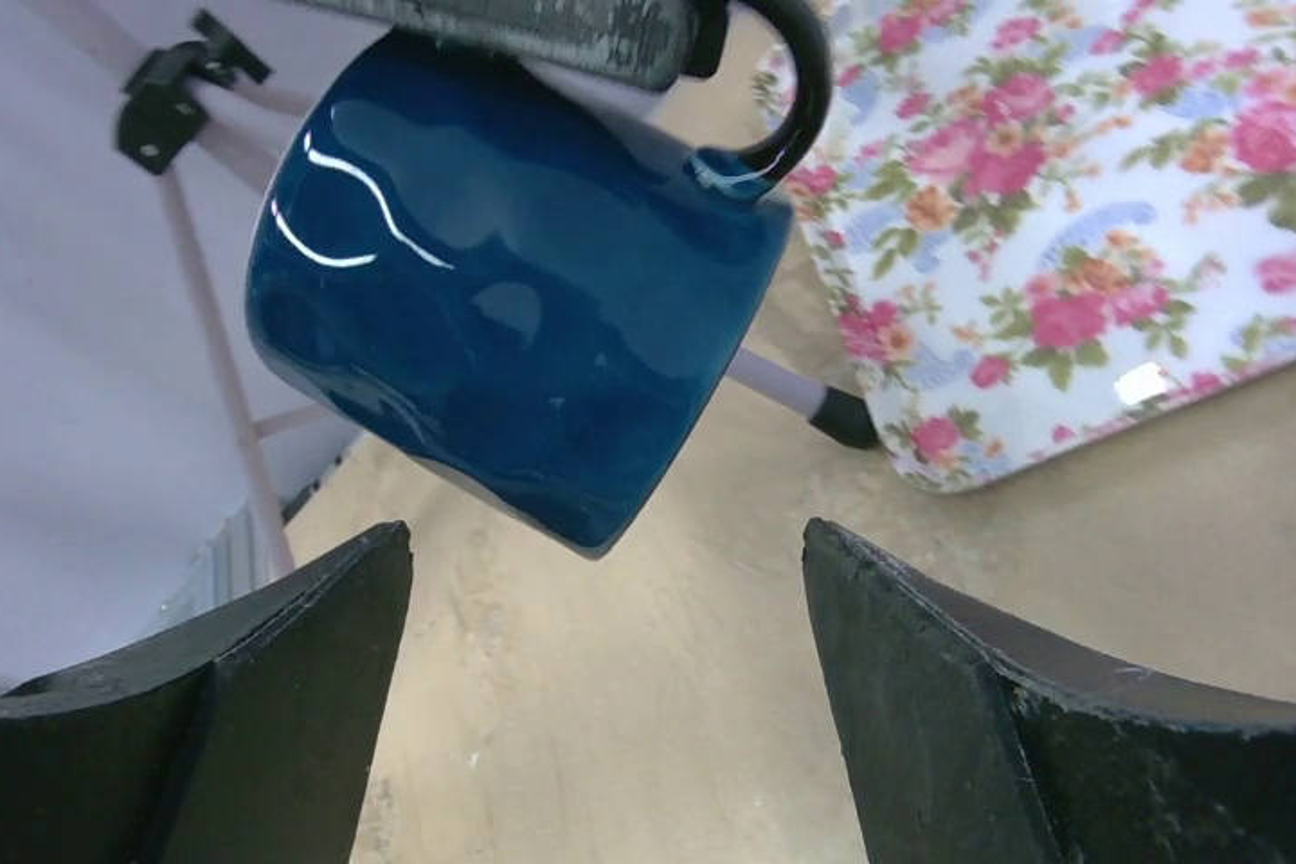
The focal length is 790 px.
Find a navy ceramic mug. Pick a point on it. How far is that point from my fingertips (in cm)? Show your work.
Where the fingertips would meet: at (598, 581), depth ≈ 14.8 cm
Navy ceramic mug: at (517, 256), depth ≈ 13.9 cm
Ahead = object depth − fingertip depth = 13.9 − 14.8 = -0.9 cm
Right of the fingertips ≈ -1.4 cm
Down from the fingertips ≈ -5.9 cm
Straight-line distance = √(ahead² + right² + down²) = √((-0.9)² + (-1.4)² + (-5.9)²) = 6.1 cm
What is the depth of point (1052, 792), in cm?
6.5
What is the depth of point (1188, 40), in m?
0.292
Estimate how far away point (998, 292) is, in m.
0.299
